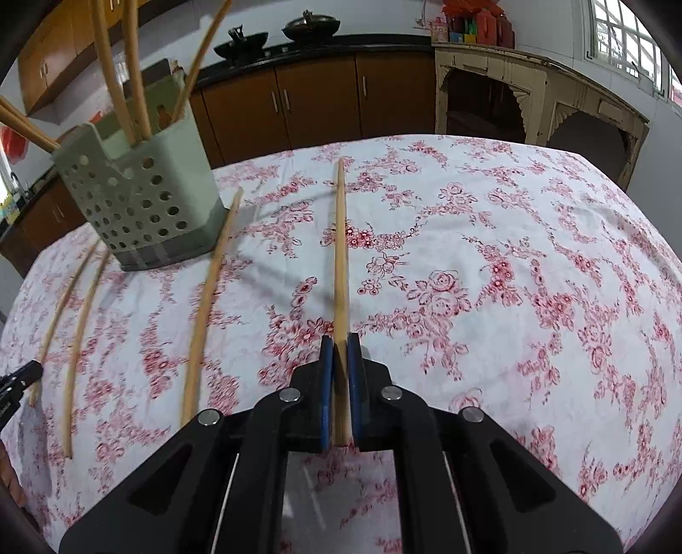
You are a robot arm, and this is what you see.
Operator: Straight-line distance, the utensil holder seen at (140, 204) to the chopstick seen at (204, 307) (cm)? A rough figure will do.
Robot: roughly 9 cm
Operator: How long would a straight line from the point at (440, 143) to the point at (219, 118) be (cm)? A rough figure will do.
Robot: Somewhere around 121 cm.
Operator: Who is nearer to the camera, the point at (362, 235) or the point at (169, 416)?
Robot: It's the point at (169, 416).
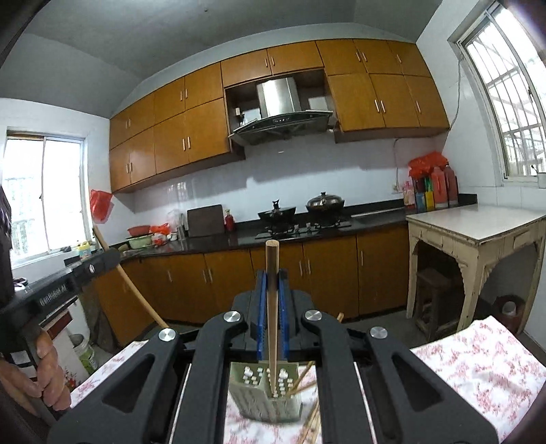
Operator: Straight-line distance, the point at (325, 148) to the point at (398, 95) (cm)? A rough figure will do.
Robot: roughly 87 cm
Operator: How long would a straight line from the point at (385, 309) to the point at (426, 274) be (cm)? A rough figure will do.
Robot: Somewhere around 51 cm.
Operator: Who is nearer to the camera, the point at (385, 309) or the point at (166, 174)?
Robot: It's the point at (385, 309).
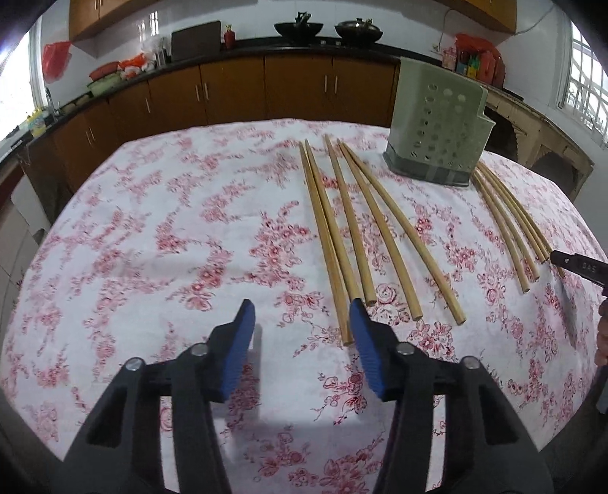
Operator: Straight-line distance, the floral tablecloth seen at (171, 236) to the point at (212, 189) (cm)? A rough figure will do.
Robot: roughly 7 cm
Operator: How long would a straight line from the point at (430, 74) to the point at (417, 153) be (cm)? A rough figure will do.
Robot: Somewhere around 10 cm.
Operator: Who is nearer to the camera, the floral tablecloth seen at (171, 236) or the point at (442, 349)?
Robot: It's the point at (442, 349).
